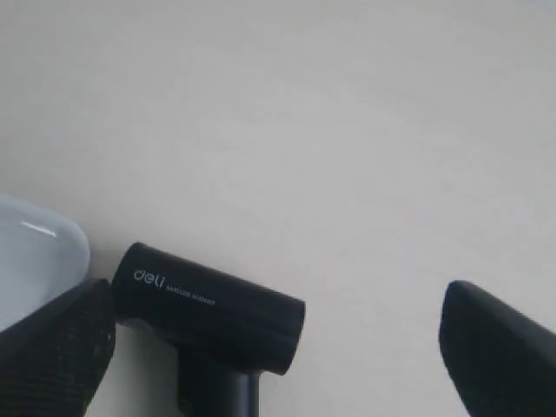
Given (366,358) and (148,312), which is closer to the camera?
(148,312)

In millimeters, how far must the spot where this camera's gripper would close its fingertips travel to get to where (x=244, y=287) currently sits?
89

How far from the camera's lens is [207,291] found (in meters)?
0.198

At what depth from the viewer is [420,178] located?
0.301m

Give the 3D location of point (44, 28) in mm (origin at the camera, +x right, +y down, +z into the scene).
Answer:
(-167, -118, 312)

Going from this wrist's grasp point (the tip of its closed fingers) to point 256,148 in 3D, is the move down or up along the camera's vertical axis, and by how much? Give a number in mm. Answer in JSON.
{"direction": "up", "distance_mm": 64}

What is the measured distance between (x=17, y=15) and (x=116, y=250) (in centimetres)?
19.5

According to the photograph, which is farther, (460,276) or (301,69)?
(301,69)

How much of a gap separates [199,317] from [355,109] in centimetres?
19.3

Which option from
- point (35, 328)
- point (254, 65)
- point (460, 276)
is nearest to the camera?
point (35, 328)

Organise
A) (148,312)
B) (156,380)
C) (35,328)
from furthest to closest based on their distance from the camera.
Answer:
1. (156,380)
2. (148,312)
3. (35,328)

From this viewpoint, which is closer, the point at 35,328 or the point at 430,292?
the point at 35,328

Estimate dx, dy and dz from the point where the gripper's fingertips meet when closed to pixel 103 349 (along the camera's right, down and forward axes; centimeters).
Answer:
(-4.1, 0.3, -2.1)

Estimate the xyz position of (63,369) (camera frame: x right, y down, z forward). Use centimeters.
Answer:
(-3.9, 3.3, 8.0)

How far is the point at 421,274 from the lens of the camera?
27.6 cm

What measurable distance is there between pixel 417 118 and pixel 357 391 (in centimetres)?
19.2

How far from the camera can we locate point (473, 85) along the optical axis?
0.334 m

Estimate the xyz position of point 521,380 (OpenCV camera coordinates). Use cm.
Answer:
(4.2, 3.2, 7.4)

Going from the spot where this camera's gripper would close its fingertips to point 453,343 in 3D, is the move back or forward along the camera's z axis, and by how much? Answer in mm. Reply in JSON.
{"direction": "back", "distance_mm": 24}

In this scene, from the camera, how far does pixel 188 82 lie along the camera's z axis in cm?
30.9

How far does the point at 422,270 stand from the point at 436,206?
4.7 cm

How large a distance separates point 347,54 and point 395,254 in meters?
0.158

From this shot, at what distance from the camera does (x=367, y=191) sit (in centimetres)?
29.3

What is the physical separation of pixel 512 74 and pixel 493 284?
0.564ft

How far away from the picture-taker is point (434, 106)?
0.324 metres

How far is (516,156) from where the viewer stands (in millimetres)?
315

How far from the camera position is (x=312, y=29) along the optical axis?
1.104ft
